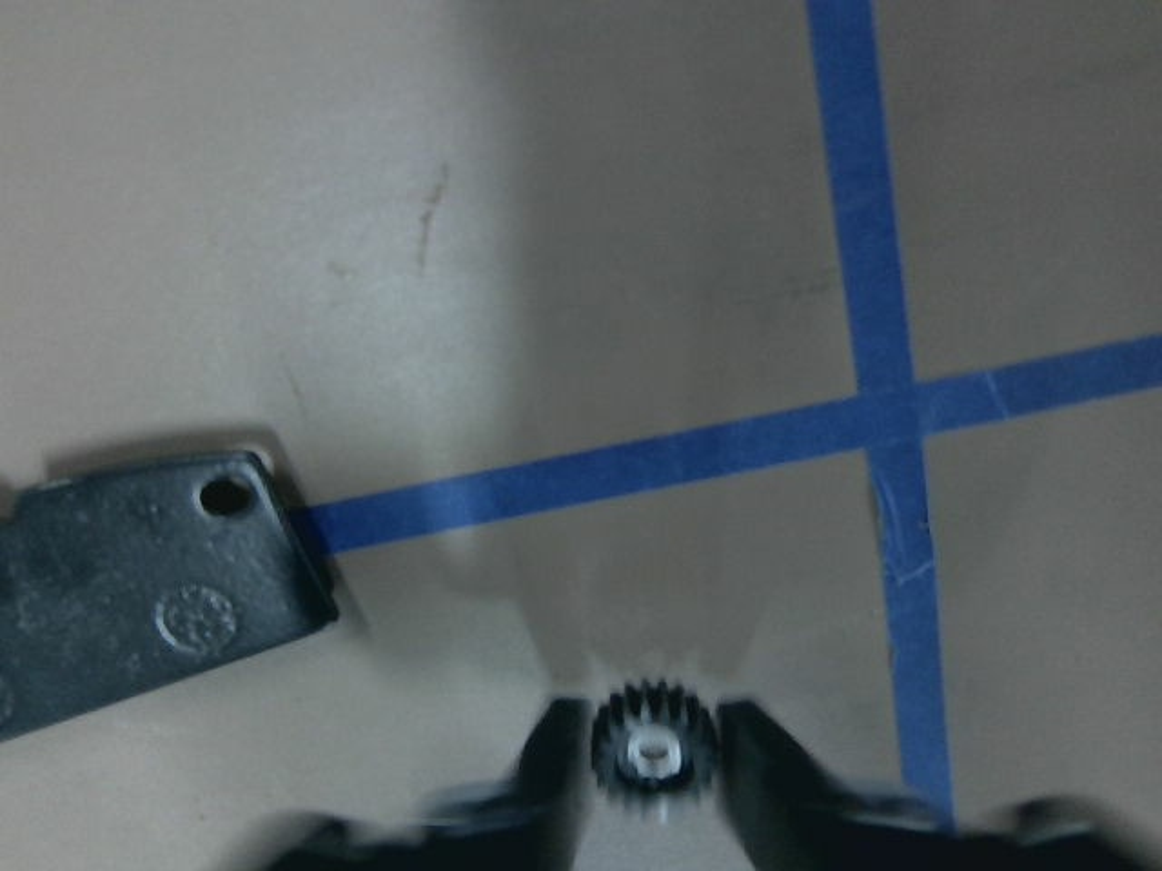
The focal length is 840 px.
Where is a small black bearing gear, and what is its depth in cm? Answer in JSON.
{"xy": [656, 744], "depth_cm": 14.9}
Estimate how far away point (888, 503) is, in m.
0.16
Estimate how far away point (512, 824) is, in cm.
11.1
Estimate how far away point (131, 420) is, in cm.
14.6
